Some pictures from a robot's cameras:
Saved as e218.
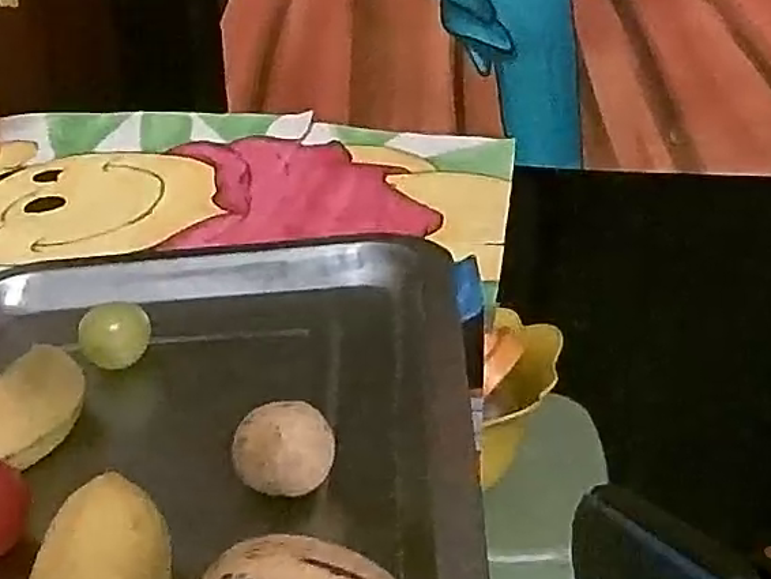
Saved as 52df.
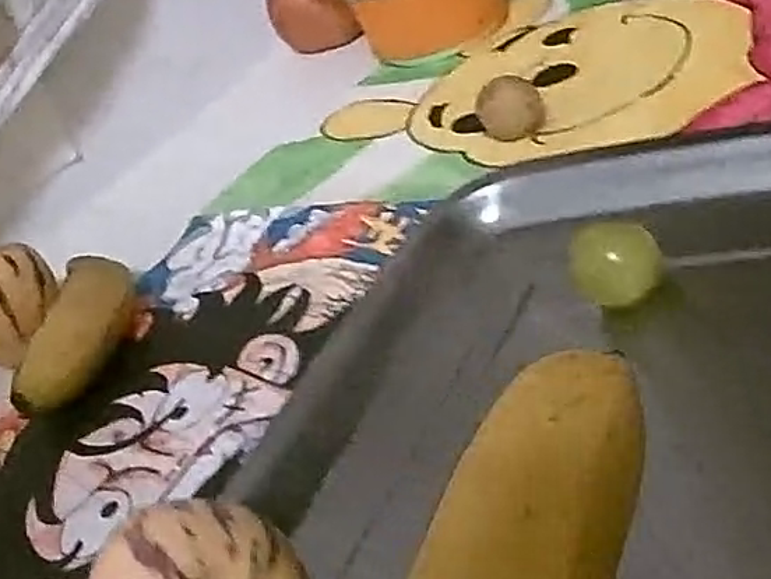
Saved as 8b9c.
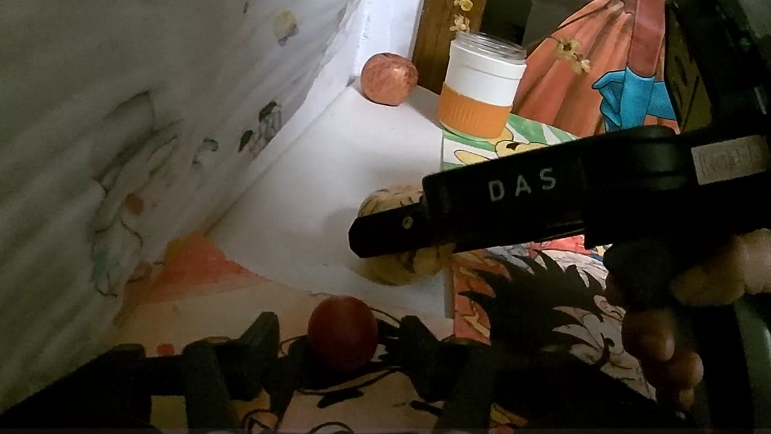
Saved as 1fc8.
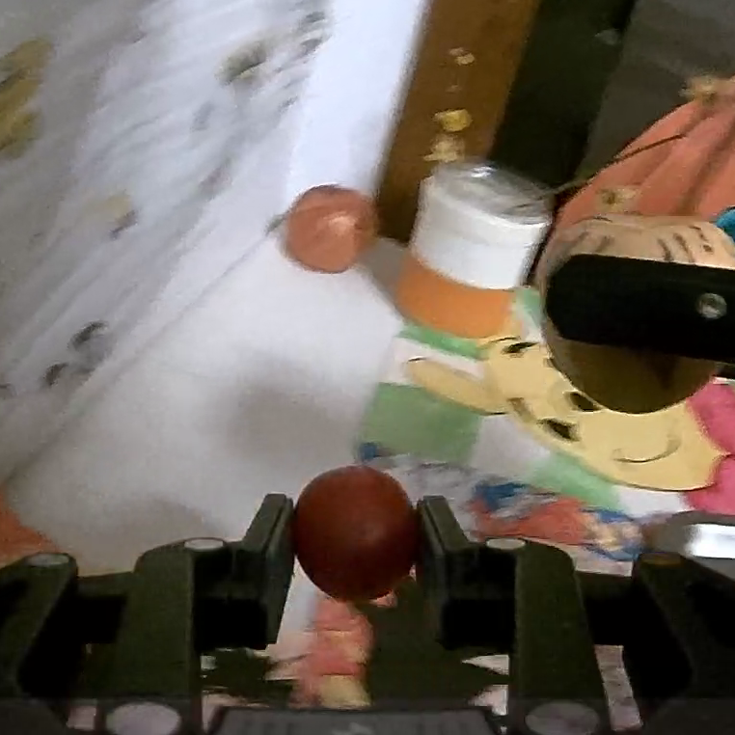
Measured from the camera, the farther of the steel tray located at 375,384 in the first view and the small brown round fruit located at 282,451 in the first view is the steel tray.
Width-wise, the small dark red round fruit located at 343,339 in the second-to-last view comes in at 2.8 cm.
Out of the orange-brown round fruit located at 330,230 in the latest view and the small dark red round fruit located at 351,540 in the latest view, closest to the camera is the small dark red round fruit.
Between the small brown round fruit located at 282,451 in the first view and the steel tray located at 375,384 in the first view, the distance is 6.9 cm.
